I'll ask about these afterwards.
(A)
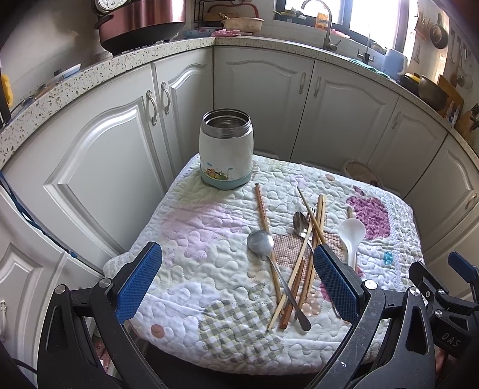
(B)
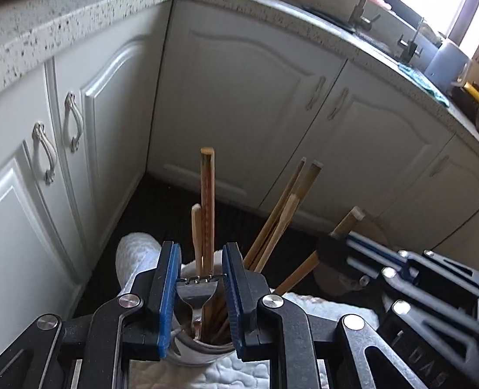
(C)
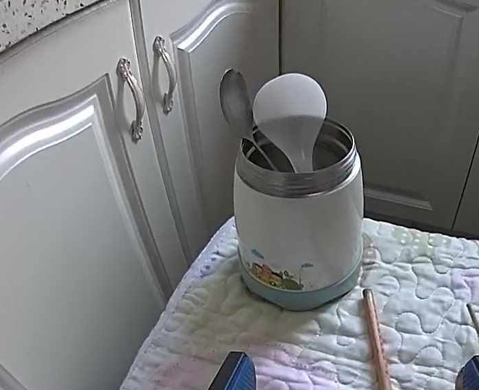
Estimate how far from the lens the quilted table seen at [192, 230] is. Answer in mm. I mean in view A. 293 mm
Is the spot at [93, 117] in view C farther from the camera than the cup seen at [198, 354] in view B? yes
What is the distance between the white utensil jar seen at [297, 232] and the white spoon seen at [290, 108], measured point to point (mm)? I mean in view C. 93 mm
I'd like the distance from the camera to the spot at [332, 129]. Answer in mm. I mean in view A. 799 mm
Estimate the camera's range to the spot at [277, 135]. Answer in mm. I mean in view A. 935 mm
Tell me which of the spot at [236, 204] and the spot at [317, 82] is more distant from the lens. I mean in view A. the spot at [317, 82]
